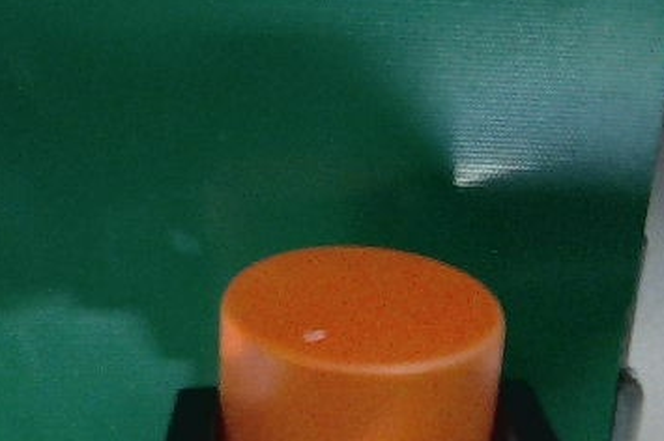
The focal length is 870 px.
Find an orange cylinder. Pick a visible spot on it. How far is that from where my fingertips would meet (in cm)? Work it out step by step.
Where the fingertips would meet: pixel (359, 426), depth ≈ 16.0 cm
Orange cylinder: pixel (360, 354), depth ≈ 13.0 cm
Ahead = object depth - fingertip depth = 13.0 - 16.0 = -3.0 cm
Right of the fingertips ≈ -0.2 cm
Down from the fingertips ≈ -2.2 cm
Straight-line distance = sqrt(ahead^2 + right^2 + down^2) = sqrt((-3.0)^2 + (-0.2)^2 + (-2.2)^2) = 3.7 cm
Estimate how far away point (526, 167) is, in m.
0.178
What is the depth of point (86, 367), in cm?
17.8
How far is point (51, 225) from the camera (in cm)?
17.0
